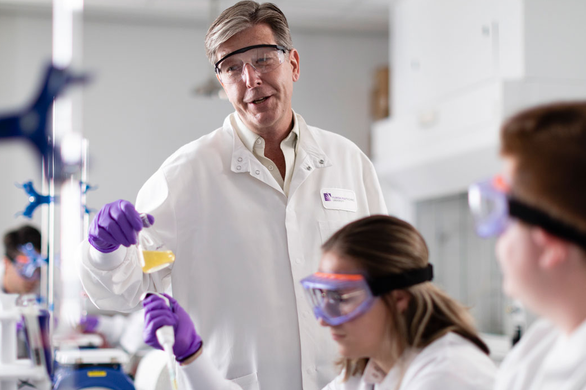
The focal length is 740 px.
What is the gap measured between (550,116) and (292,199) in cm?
115

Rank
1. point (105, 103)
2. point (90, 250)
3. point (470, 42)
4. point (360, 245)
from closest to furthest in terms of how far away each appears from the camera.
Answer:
point (360, 245) < point (90, 250) < point (470, 42) < point (105, 103)

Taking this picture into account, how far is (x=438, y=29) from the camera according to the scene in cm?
532

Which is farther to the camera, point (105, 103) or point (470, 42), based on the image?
point (105, 103)

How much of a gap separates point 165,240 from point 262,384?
0.48m

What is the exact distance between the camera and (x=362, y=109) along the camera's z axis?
6572 millimetres

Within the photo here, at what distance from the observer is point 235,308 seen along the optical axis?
2.03m

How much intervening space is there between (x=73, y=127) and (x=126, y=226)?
318 millimetres

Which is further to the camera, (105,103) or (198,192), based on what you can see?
(105,103)

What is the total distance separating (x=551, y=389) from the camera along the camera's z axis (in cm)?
102

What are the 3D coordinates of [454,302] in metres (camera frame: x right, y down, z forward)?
(0.32, 0.21, 1.47)

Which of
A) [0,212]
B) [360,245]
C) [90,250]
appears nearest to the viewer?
[0,212]

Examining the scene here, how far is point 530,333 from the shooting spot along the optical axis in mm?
1161

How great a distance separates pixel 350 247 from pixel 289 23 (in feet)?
16.7

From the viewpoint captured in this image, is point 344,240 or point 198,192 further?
point 198,192

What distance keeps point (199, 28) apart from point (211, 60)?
427 centimetres

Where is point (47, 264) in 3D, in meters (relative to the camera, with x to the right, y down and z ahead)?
(-0.49, 0.14, 1.48)

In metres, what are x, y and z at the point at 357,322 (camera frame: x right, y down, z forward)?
(0.12, 0.24, 1.40)

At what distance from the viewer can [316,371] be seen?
202cm

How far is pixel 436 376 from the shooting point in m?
1.30

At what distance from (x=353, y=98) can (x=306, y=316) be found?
4700 mm

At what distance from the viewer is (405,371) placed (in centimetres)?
140

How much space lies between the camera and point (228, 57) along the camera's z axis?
205 cm
